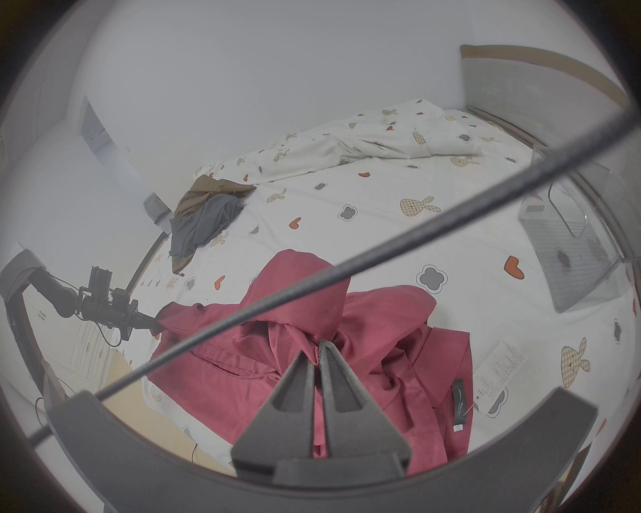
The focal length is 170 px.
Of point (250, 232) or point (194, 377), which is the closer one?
point (194, 377)

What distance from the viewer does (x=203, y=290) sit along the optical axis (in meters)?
0.422

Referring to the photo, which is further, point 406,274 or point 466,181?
point 466,181

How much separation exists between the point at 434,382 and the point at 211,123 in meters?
1.638

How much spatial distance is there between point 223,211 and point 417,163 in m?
0.665

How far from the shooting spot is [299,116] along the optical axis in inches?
34.63

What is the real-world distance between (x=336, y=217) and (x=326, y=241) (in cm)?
7.7

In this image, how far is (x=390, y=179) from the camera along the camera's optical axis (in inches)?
16.62

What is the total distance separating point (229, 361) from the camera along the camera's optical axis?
10.30 inches

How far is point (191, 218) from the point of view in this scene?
549 mm

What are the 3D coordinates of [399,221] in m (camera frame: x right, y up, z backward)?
(0.160, 0.070, -0.326)

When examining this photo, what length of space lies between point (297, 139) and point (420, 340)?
3.455 ft

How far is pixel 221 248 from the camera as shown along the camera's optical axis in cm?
52.0

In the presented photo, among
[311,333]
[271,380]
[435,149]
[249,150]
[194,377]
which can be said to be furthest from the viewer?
[249,150]

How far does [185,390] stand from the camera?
0.767 feet

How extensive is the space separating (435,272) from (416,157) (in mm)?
403

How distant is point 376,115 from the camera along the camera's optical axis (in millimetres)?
722

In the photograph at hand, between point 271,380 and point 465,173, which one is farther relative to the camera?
point 465,173

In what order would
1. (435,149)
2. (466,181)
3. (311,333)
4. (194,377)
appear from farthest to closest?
(435,149)
(466,181)
(194,377)
(311,333)

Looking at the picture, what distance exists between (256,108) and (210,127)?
415 millimetres

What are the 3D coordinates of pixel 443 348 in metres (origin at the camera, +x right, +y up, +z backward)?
(0.144, -0.106, -0.159)

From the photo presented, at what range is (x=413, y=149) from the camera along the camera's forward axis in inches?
16.81

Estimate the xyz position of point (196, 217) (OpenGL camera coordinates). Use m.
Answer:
(-0.460, 0.145, -0.553)
